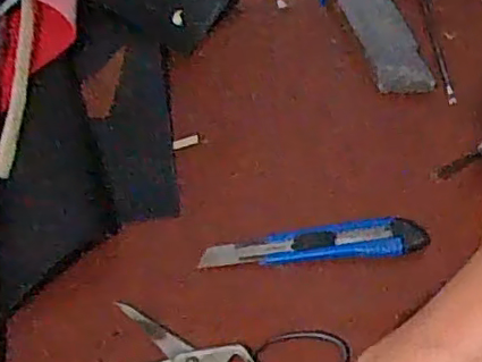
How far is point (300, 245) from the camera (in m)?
0.542
